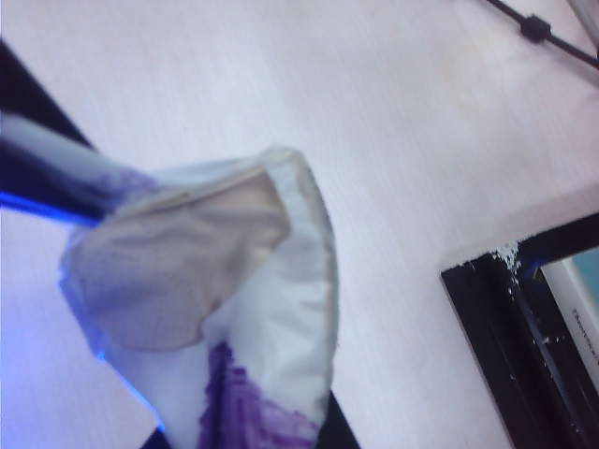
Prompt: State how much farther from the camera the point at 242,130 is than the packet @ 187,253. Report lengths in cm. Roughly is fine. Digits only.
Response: 23

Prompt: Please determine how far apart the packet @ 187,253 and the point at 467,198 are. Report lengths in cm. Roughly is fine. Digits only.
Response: 28

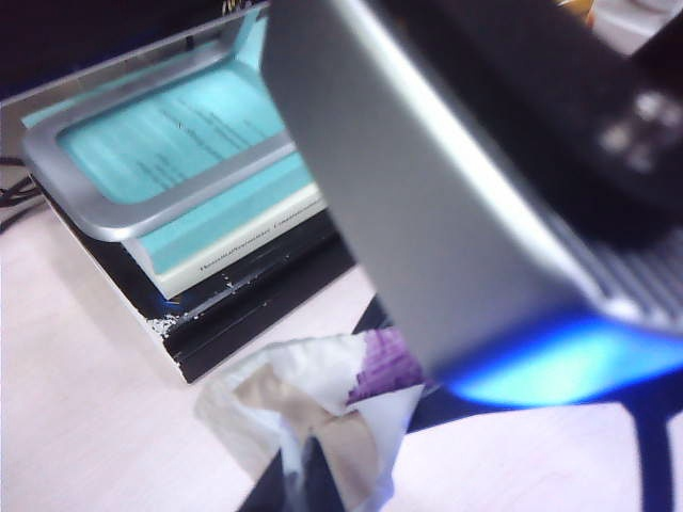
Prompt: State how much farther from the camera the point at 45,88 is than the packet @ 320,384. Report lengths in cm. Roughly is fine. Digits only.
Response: 13

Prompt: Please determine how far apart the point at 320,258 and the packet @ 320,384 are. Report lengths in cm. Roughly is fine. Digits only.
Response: 26

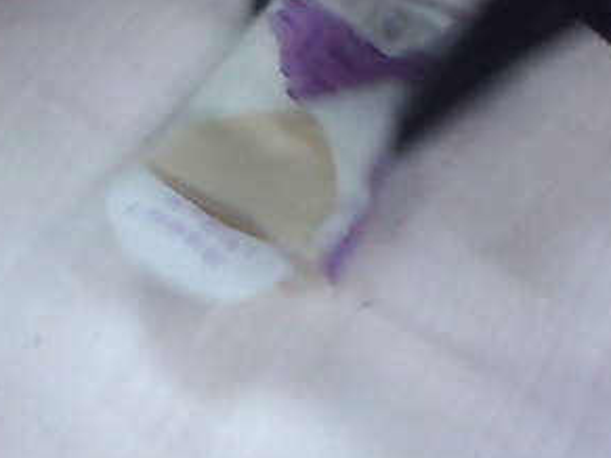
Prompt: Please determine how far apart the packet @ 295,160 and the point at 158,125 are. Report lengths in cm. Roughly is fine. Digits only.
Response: 4

